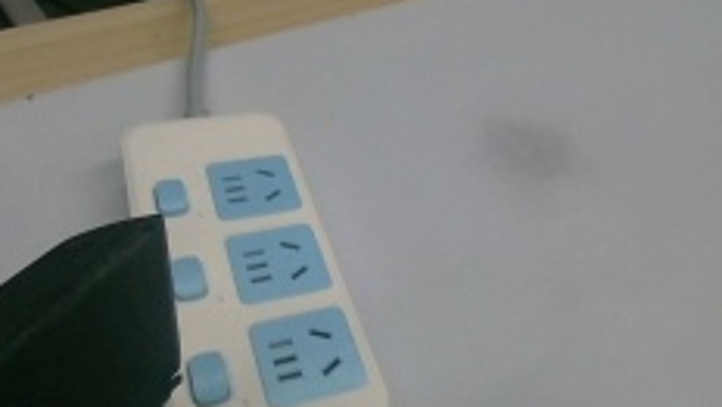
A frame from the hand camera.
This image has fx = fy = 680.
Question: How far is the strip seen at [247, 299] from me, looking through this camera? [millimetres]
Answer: roughly 249 mm

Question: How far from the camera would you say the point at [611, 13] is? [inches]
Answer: roughly 19.3 in

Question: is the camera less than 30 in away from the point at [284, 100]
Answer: yes

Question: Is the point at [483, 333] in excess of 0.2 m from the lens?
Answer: yes

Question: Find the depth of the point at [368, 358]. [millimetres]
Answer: roughly 237 mm

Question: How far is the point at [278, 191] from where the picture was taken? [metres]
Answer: roughly 0.288 m

